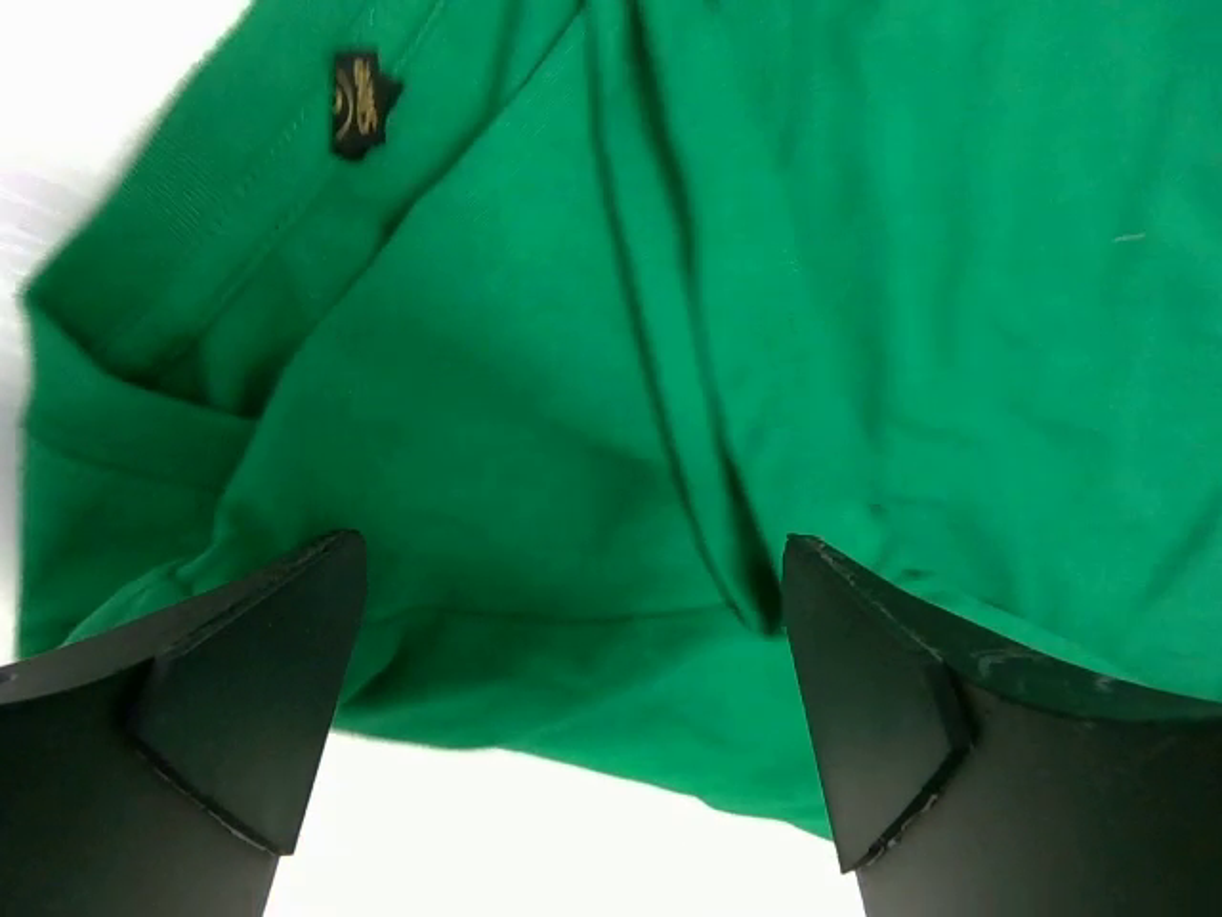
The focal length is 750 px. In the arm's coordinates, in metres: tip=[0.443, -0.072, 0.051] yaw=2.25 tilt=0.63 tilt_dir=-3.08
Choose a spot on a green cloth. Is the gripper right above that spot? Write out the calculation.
Green cloth: pixel (680, 285)
Spot straight below the gripper: (532, 503)
Offset right in the picture ≈ 0.036 m
Offset up in the picture ≈ 0.047 m
Picture right, in the arm's axes = (cos(yaw), sin(yaw)) = (cos(2.25), sin(2.25)) = (-0.628, 0.778)
Picture up, in the arm's axes = (-sin(yaw), cos(yaw)) = (-0.778, -0.628)
Move = offset right * picture right + offset up * picture up = 0.036 * (-0.628, 0.778) + 0.047 * (-0.778, -0.628) = (-0.059, -0.002) m
Goal = tip + move = (0.443, -0.072) + (-0.059, -0.002) = (0.384, -0.074) m
Distance to move = sqrt((-0.059)^2 + (-0.002)^2) = 0.059 m
Lined up (within 0.02 m)? 0.059 >= 0.02, so no
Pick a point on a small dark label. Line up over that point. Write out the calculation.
Small dark label: pixel (367, 94)
Spot straight below the gripper: (532, 503)
Offset right in the picture ≈ -0.027 m
Offset up in the picture ≈ 0.084 m
Picture right, in the arm's axes = (cos(yaw), sin(yaw)) = (cos(2.25), sin(2.25)) = (-0.628, 0.778)
Picture up, in the arm's axes = (-sin(yaw), cos(yaw)) = (-0.778, -0.628)
Move = offset right * picture right + offset up * picture up = -0.027 * (-0.628, 0.778) + 0.084 * (-0.778, -0.628) = (-0.048, -0.074) m
Goal = tip + move = (0.443, -0.072) + (-0.048, -0.074) = (0.395, -0.146) m
Distance to move = sqrt((-0.048)^2 + (-0.074)^2) = 0.088 m
Lined up to begin with (within 0.02 m)? 0.088 >= 0.02, so no
